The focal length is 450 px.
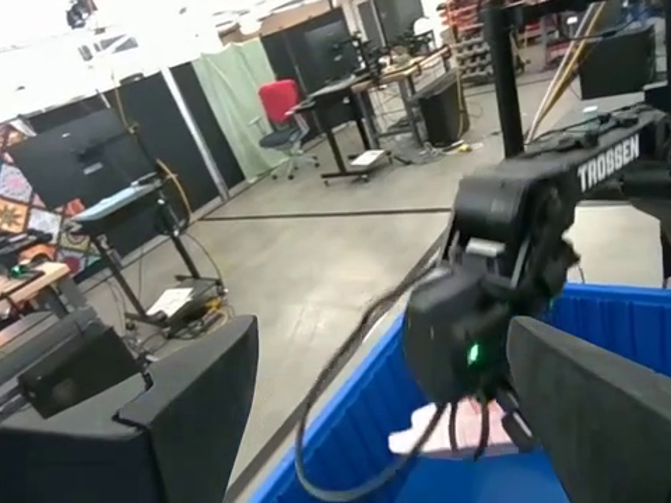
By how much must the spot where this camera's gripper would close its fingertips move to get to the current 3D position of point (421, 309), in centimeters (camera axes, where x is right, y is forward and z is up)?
(4.7, 19.8, -1.9)

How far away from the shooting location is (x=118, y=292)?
12.739ft

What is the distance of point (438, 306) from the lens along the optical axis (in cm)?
30.3

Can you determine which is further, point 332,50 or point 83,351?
point 332,50

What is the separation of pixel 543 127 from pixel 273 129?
473.4 cm

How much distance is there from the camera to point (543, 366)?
3.50 inches

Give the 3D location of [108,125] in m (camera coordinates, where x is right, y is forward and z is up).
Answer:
(-1.425, 2.859, 0.795)

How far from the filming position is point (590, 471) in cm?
7.6

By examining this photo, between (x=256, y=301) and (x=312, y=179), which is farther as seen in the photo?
(x=312, y=179)

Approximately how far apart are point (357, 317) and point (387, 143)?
290.3 cm

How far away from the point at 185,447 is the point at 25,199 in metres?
5.065

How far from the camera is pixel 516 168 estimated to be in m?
0.328

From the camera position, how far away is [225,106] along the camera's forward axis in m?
5.392

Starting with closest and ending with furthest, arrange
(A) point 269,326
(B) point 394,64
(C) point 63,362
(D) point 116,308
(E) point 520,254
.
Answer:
1. (E) point 520,254
2. (C) point 63,362
3. (A) point 269,326
4. (D) point 116,308
5. (B) point 394,64

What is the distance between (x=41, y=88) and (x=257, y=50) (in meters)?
2.352

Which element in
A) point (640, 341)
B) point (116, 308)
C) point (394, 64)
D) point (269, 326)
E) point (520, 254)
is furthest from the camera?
point (394, 64)

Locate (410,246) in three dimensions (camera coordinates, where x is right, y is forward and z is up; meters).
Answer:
(0.502, 3.028, 0.033)

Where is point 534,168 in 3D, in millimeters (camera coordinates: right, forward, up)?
(142, 319, 59)

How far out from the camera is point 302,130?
542.2 cm

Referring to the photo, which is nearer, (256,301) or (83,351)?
(83,351)

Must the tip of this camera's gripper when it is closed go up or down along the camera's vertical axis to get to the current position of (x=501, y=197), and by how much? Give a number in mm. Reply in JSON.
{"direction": "up", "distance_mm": 57}

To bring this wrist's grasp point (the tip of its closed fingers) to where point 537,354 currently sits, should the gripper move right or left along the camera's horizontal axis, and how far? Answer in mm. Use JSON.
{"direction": "right", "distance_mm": 29}

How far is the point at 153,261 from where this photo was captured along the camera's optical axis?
436.6 cm

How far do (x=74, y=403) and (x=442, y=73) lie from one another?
14.290 feet

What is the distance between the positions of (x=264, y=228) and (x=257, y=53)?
2489mm

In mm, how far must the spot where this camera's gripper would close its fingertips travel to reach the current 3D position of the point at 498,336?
235

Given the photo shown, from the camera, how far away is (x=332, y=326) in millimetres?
2564
